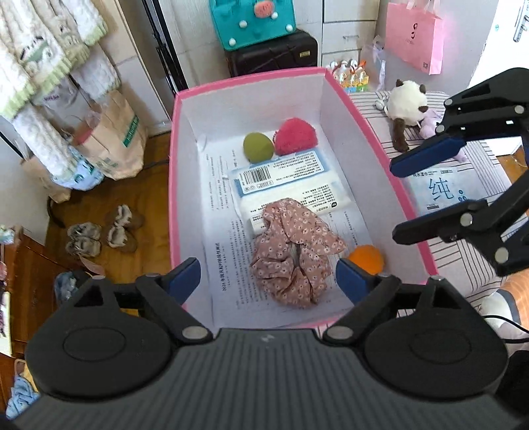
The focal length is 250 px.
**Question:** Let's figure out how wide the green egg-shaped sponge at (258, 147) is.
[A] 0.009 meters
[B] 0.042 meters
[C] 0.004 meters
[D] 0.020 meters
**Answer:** [B]

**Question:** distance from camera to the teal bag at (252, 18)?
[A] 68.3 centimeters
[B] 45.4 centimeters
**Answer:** [A]

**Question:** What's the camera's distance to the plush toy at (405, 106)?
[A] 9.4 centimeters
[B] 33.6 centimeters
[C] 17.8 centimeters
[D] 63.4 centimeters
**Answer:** [B]

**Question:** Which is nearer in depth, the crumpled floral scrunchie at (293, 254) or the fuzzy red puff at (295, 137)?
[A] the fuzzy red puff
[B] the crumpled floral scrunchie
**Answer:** [B]

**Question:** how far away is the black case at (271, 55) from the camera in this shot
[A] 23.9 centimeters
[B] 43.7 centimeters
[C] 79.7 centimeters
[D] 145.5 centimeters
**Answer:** [C]

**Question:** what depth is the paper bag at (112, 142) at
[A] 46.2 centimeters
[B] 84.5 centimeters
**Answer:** [B]

